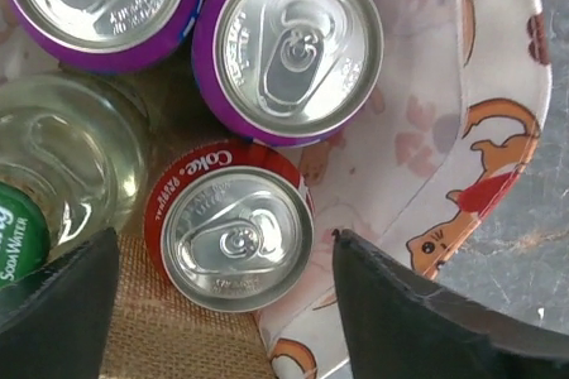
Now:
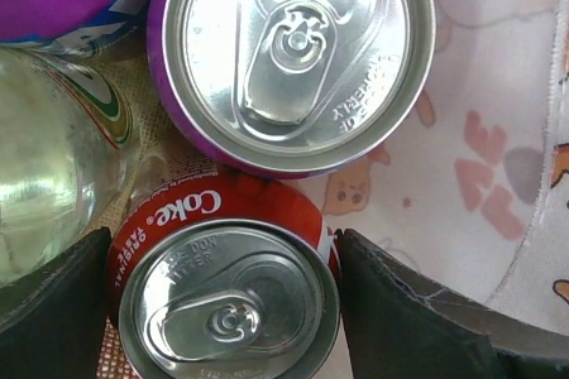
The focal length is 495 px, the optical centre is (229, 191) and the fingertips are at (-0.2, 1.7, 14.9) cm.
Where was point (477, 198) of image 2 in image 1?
[406, 157]
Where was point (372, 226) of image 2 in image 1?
[325, 192]
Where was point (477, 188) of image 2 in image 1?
[408, 151]
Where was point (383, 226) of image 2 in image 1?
[333, 190]
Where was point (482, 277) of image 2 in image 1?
[398, 202]
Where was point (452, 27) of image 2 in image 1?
[393, 38]
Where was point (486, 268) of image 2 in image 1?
[402, 196]
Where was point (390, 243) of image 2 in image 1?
[337, 199]
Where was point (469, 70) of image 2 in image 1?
[406, 66]
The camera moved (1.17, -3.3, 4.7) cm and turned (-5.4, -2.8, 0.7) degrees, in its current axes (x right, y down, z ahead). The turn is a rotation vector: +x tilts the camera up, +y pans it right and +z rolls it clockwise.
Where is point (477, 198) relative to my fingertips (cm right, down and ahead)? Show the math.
In image 1: (406, 157)
Lens distortion: small
With the camera's turn undone = (406, 157) rotated by (5.4, 2.8, -0.7) degrees = (435, 106)
Disparity in y = 106 − 198 = -92 px
Pixels from centre = 106 − 191 = -85 px
Depth = (focal length × move down − pixels from centre × move ahead) ÷ disparity = (495 × (-3.3) − (-85) × 4.7) ÷ (-92) = (-1633.5 − (-399.5)) ÷ (-92) = -1234 ÷ (-92) = 13.4 cm
Right of the camera = (x − centre x) × depth ÷ focal length = (477 − 229) × 13.4 ÷ 495 = 6.7 cm
Down from the camera = (y − centre y) × depth ÷ focal length = (198 − 191) × 13.4 ÷ 495 = 0.2 cm
Offset = (right, down, depth) − fingertips = (6.7, 0.2, 13.4) − (-0.2, 1.7, 14.9) = (6.9, -1.5, -1.5) cm
Would the fingertips close on that exact spot? no
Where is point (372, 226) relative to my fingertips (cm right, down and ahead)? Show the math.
In image 1: (325, 192)
Lens distortion: small
With the camera's turn undone = (325, 192) rotated by (5.4, 2.8, -0.7) degrees = (351, 144)
Disparity in y = 144 − 226 = -82 px
Pixels from centre = 144 − 191 = -47 px
Depth = (focal length × move down − pixels from centre × move ahead) ÷ disparity = (495 × (-3.3) − (-47) × 4.7) ÷ (-82) = (-1633.5 − (-220.9)) ÷ (-82) = -1412.6 ÷ (-82) = 17.2 cm
Right of the camera = (x − centre x) × depth ÷ focal length = (372 − 229) × 17.2 ÷ 495 = 5.0 cm
Down from the camera = (y − centre y) × depth ÷ focal length = (226 − 191) × 17.2 ÷ 495 = 1.2 cm
Offset = (right, down, depth) − fingertips = (5.0, 1.2, 17.2) − (-0.2, 1.7, 14.9) = (5.2, -0.5, 2.3) cm
Would the fingertips close on that exact spot? no
